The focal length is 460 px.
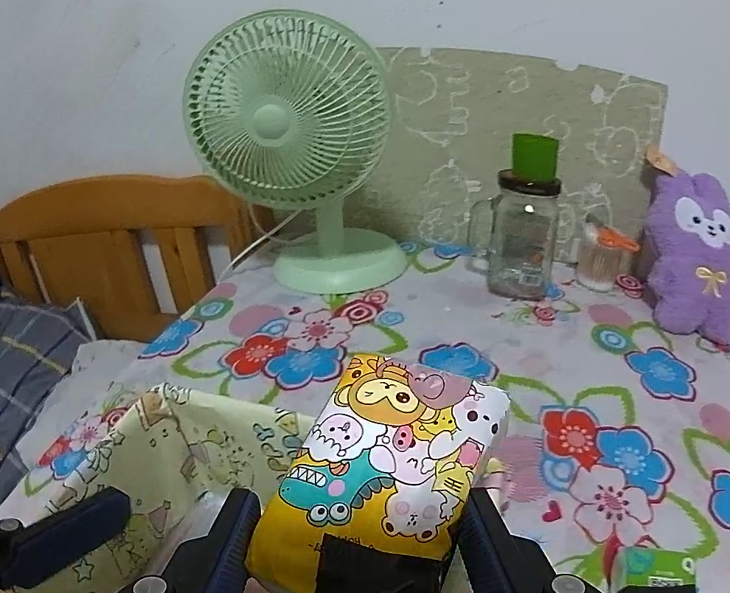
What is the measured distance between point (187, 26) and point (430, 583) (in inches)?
30.32

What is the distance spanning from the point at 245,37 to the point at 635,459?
1.624 ft

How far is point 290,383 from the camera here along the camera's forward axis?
391 millimetres

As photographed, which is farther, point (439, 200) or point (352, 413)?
point (439, 200)

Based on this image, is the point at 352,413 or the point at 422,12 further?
the point at 422,12

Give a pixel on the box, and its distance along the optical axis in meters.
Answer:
(185, 424), 0.241 meters

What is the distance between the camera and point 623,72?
466 millimetres

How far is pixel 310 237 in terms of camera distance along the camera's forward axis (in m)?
0.631

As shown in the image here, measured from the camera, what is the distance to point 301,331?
46.5 cm

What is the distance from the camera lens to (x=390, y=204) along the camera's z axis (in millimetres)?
657

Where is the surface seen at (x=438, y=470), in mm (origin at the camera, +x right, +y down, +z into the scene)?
(18, 42, 105)

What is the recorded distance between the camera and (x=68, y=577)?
0.515 feet

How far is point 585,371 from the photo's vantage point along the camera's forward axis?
15.28 inches

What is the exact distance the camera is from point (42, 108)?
2.383 ft

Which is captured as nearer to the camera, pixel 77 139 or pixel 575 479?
pixel 575 479

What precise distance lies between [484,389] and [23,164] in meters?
1.128

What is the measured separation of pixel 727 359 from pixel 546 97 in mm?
388

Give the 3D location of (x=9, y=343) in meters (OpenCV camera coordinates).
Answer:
(-0.751, 0.058, 0.744)
